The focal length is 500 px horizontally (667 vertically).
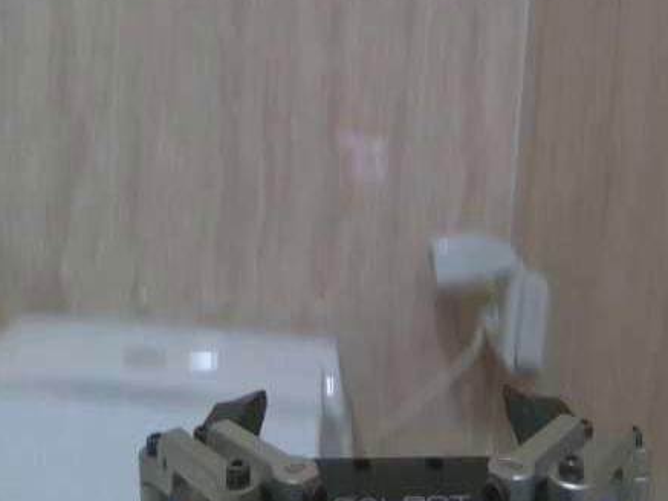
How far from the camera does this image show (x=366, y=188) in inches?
29.42

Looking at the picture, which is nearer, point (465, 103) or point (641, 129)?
point (641, 129)

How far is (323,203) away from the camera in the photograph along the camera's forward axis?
0.748 metres

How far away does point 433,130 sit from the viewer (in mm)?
747

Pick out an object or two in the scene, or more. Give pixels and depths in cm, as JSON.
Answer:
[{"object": "toilet lid", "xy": [12, 491], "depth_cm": 39.5}]

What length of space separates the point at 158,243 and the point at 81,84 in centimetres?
20.4

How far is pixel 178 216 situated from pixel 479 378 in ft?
1.592

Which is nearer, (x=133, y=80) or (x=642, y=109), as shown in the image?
(x=642, y=109)

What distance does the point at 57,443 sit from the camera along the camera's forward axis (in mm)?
392

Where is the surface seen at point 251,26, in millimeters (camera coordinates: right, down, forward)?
(-122, -251, 748)

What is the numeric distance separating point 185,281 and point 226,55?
0.258 m

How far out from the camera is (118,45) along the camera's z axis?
74.1 cm

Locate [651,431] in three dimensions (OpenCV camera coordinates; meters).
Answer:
(0.281, 0.120, 0.414)

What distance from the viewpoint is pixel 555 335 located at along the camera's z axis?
0.614 m

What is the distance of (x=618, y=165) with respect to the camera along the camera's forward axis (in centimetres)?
50.0

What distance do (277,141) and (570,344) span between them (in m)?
0.457

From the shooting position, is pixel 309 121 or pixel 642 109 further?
pixel 309 121

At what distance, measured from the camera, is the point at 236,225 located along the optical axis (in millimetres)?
745
